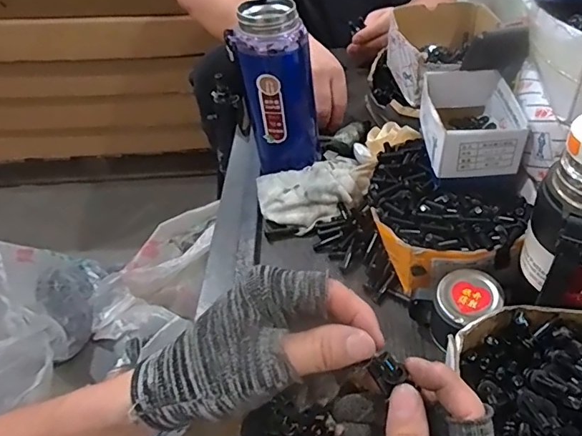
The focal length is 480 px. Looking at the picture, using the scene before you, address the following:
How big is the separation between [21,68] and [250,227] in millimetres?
1146

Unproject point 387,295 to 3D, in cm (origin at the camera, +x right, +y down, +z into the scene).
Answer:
(10.1, 7.9, 48.7)

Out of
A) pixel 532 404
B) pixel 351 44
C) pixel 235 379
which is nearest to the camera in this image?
pixel 235 379

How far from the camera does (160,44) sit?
55.85 inches

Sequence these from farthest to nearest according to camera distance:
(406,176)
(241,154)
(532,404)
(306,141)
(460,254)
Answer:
(241,154) → (306,141) → (406,176) → (460,254) → (532,404)

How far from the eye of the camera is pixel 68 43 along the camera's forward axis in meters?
1.380

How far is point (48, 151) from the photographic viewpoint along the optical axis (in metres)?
1.615

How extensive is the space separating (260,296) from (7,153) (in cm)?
158.5

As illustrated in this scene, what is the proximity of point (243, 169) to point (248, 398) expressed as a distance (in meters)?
0.406

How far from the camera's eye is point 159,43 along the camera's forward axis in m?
1.414

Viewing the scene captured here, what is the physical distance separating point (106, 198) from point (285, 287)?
152.8 cm

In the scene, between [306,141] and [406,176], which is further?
[306,141]

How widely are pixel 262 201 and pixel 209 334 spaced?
1.038 ft

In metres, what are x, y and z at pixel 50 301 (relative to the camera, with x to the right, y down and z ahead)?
(-0.526, 0.185, 1.235)

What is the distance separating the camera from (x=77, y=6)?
4.255ft

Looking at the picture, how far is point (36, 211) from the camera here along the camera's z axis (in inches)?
67.45

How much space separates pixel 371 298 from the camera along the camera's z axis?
0.493 m

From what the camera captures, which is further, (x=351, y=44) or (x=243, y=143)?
(x=351, y=44)

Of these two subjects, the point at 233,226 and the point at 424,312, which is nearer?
the point at 424,312

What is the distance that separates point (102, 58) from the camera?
1422 mm

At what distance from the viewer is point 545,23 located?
371 millimetres

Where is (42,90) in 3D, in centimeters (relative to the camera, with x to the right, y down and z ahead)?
(-66.6, -36.0, 147.4)

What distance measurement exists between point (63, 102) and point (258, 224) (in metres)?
1.142
